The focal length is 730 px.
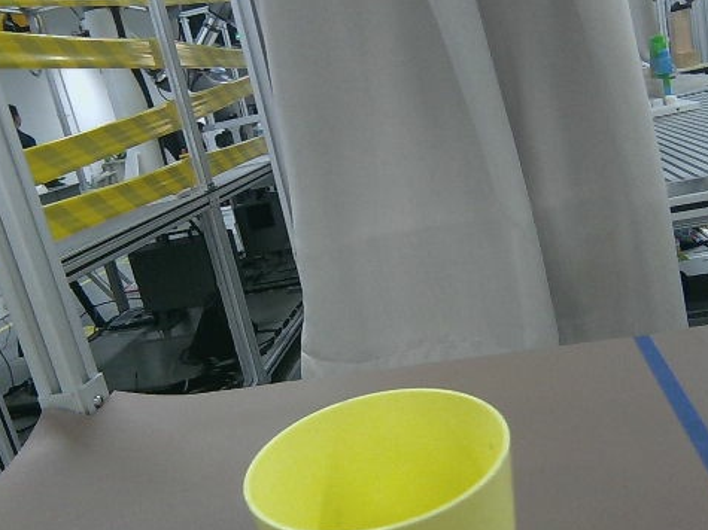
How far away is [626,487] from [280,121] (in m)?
0.497

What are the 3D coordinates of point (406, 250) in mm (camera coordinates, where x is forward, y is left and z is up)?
(718, -51, 14)

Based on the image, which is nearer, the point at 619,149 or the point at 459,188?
the point at 619,149

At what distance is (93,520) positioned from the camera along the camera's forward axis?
458mm

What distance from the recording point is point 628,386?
428mm

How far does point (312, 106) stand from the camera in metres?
0.709

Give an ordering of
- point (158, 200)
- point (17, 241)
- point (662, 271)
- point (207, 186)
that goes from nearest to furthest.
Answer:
point (17, 241) < point (662, 271) < point (158, 200) < point (207, 186)

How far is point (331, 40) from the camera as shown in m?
0.698

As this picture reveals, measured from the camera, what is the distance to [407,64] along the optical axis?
0.689 metres

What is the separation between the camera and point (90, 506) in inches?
18.66

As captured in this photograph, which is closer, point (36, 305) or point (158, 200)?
point (36, 305)

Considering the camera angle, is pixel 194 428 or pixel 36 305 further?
pixel 36 305

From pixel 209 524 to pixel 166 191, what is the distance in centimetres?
168.3

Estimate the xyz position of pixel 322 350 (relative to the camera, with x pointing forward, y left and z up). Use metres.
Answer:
(0.766, 0.031, -0.088)

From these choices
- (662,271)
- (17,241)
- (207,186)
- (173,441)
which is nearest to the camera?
(173,441)

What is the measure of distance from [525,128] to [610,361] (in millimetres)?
285

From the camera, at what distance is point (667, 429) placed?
37.8cm

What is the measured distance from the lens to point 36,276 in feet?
1.961

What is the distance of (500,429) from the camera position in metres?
0.204

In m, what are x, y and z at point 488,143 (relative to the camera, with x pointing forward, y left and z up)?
(0.669, -0.124, 0.113)

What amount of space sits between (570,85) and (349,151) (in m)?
0.218

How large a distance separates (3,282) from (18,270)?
14 millimetres

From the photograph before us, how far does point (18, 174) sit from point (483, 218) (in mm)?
389
